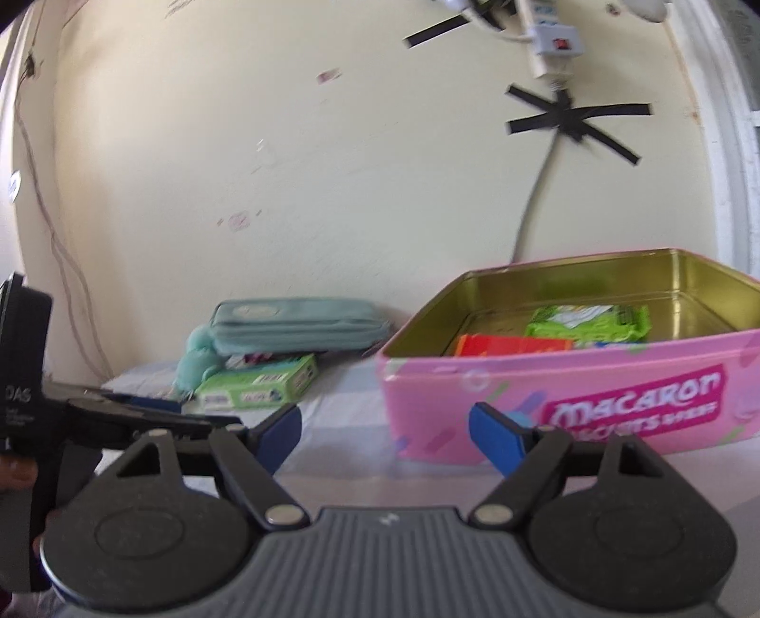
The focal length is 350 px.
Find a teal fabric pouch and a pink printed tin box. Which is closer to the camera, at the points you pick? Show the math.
Teal fabric pouch: pixel (275, 324), depth ≈ 39.7 cm
Pink printed tin box: pixel (684, 389), depth ≈ 13.0 cm
Depths: 13.0 < 39.7
Closer: pink printed tin box
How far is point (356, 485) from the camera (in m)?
0.202
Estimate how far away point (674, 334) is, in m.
0.271
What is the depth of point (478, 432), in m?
0.122
